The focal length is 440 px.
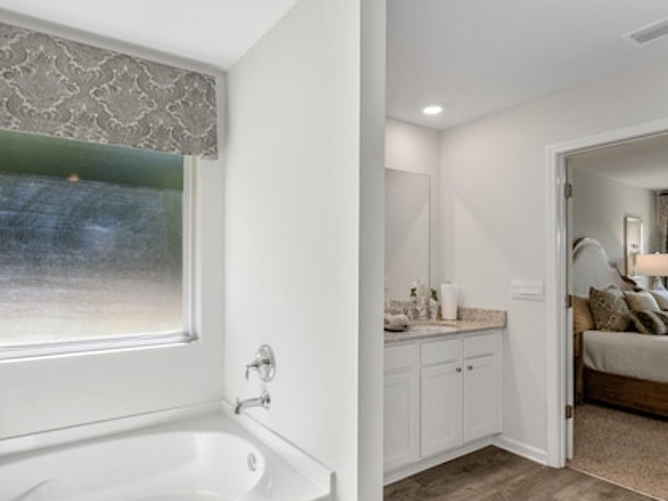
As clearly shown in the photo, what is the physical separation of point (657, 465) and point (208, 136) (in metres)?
3.49

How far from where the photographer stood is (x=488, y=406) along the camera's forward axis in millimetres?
3142

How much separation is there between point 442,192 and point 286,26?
213 cm

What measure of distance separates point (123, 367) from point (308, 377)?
101cm

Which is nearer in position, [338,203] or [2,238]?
[338,203]

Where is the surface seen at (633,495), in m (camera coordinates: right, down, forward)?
(1.67, 1.38, 2.61)

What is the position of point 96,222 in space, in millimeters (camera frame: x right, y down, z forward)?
(-1224, -142, 2173)

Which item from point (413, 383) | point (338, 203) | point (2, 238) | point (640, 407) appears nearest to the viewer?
point (338, 203)

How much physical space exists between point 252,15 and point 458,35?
1004mm

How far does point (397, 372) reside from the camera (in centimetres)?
260

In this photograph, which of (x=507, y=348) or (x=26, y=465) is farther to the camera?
(x=507, y=348)

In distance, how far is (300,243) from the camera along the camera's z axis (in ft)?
5.99

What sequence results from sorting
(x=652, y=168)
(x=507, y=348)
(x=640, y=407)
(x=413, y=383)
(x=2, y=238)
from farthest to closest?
(x=652, y=168), (x=640, y=407), (x=507, y=348), (x=413, y=383), (x=2, y=238)

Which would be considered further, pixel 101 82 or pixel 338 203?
pixel 101 82

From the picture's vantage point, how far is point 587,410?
163 inches

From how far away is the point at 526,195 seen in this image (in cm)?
311

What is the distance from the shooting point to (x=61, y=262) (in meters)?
2.07

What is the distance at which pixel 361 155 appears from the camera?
4.99 feet

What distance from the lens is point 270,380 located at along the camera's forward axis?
2.01 metres

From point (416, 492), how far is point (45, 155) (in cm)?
271

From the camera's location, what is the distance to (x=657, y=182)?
6110 mm

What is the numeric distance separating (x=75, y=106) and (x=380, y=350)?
5.77 ft

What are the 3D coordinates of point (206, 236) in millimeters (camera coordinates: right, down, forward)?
(-724, -75, 2424)
